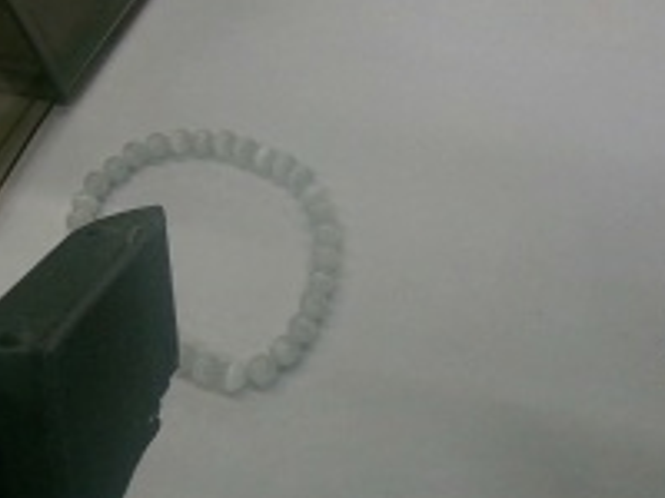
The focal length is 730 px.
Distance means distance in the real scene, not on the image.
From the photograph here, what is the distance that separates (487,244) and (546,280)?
0.59 inches

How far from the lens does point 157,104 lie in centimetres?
18.9

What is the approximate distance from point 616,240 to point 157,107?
0.12m

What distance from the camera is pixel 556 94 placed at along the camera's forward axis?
0.17 m

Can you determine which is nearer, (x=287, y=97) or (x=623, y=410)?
(x=623, y=410)

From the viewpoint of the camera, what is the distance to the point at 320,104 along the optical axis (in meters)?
0.18

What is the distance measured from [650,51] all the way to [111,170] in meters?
0.14

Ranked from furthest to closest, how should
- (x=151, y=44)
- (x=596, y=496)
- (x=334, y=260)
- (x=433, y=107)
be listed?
(x=151, y=44) > (x=433, y=107) > (x=334, y=260) > (x=596, y=496)

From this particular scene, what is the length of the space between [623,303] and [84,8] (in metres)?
0.15

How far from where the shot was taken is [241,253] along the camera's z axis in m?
0.16

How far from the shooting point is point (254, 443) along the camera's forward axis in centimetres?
13.5

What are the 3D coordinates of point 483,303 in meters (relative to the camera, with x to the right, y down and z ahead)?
(0.031, 0.011, 0.145)

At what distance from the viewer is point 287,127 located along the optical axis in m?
0.18

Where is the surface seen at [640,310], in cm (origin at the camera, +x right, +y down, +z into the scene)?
(6.1, 1.2, 14.0)

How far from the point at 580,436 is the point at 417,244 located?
0.170 ft

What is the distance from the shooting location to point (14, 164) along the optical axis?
0.18 meters

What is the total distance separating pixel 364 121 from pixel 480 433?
8.2 centimetres

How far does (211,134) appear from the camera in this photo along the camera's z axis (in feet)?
0.59

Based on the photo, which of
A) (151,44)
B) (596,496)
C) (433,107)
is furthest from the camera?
(151,44)

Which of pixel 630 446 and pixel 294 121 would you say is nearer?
pixel 630 446

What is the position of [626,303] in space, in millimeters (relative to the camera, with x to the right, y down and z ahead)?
(59, 11, 141)

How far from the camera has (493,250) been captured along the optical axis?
0.15 m

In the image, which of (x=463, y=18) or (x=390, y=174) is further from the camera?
(x=463, y=18)
